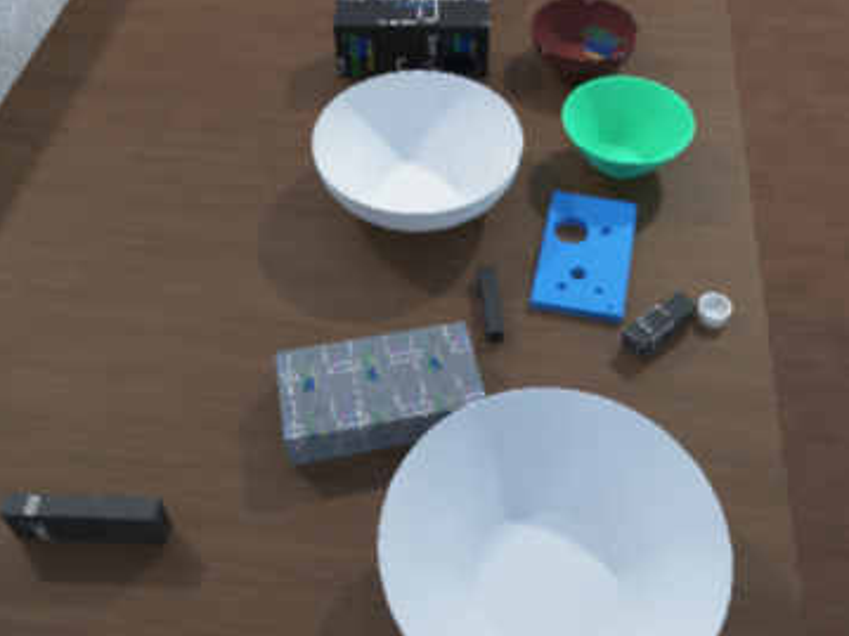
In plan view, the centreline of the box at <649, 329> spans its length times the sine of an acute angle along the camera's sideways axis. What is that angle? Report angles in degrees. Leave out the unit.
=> 53
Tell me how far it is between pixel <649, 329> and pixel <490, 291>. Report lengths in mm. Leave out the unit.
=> 155
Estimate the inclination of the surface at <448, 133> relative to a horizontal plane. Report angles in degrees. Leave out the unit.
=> 37
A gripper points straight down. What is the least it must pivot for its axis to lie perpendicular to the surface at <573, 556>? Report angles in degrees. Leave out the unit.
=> 0
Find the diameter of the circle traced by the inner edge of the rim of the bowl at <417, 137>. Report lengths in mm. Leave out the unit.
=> 212
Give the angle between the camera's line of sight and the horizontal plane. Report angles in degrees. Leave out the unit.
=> 53
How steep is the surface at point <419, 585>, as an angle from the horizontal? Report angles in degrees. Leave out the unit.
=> 46
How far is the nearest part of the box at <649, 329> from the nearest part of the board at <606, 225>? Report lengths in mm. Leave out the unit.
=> 18
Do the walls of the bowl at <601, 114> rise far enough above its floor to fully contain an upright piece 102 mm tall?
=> No
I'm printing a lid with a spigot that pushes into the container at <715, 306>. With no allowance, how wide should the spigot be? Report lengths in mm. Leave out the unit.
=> 27
